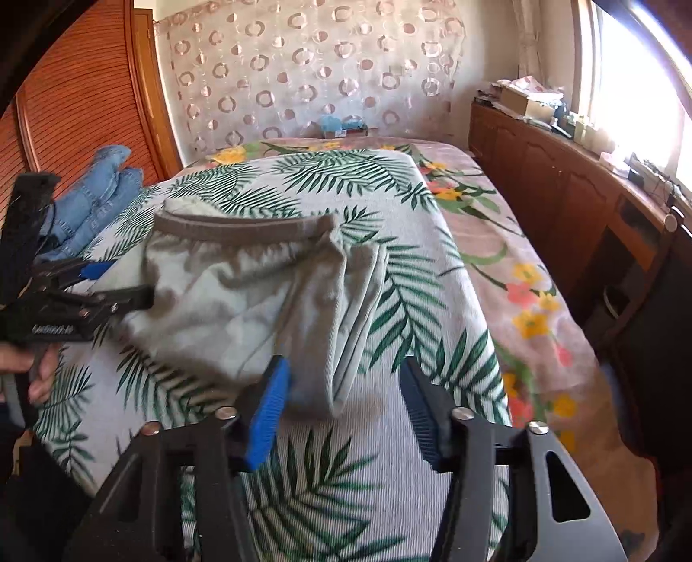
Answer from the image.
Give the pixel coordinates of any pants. (x=241, y=302)
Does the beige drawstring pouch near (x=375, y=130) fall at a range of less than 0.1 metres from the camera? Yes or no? This image doesn't seem to have a beige drawstring pouch in it.
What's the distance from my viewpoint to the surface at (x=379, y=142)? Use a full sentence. The scene depth at the surface at (x=379, y=142) is 1.195 metres.
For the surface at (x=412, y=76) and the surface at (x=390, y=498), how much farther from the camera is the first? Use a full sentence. Measured from the camera, the surface at (x=412, y=76) sits behind the surface at (x=390, y=498) by 1.264 metres.
